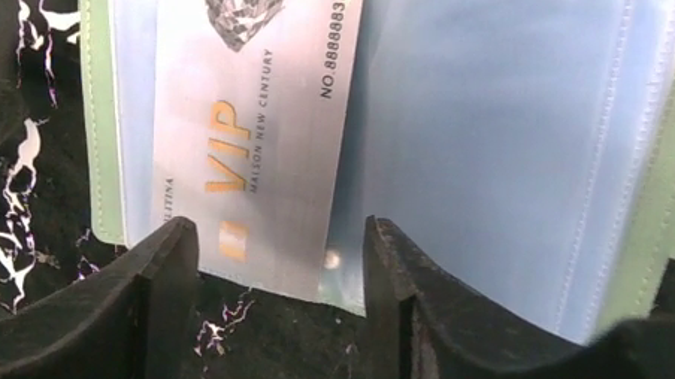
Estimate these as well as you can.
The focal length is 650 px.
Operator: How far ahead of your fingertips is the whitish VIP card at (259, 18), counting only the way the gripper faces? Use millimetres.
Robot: 42 millimetres along the approach axis.
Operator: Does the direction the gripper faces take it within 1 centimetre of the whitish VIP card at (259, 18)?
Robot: No.
